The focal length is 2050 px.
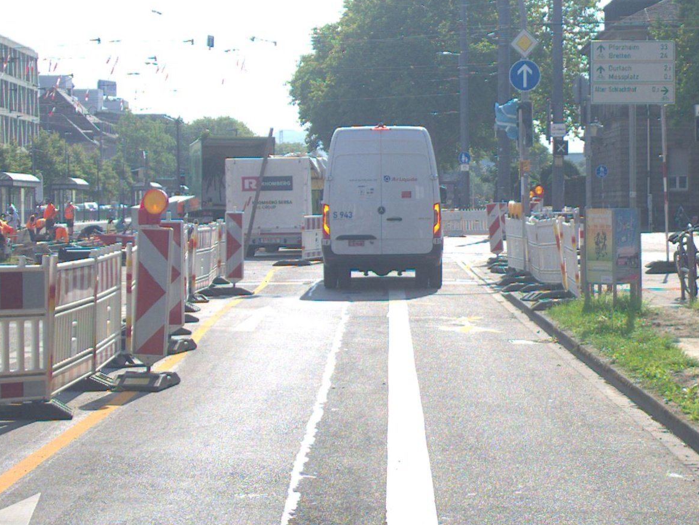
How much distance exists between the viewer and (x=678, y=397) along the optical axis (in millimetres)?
14662

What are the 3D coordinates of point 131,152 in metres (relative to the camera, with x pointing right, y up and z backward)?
(-1.77, 0.89, -16.68)

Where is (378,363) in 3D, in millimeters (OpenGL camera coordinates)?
(267, -913, -18610)

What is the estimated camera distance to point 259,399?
15536 millimetres

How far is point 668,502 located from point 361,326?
43.4 ft

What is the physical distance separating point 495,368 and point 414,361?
3.35 ft

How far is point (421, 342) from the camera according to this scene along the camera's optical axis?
21.2 metres

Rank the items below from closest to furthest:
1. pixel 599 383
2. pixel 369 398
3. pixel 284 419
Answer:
pixel 284 419 → pixel 369 398 → pixel 599 383

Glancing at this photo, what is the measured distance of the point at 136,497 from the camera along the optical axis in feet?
33.8

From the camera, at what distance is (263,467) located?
11.4 m

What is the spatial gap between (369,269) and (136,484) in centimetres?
2242

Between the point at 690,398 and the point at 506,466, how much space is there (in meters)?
3.13

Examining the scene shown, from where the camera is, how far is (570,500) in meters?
10.4

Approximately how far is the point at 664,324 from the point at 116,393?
7739mm

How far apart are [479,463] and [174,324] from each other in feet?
17.1

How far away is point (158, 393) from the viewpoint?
1628cm

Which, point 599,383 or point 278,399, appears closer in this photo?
point 278,399

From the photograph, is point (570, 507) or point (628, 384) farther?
point (628, 384)

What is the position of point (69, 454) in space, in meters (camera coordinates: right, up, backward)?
(-1.65, -1.12, -12.17)

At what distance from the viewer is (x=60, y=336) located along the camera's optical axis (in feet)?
46.4

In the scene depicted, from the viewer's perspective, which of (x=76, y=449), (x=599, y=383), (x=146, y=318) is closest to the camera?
(x=76, y=449)

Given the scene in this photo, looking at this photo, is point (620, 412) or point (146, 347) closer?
point (620, 412)

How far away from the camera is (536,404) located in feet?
49.9
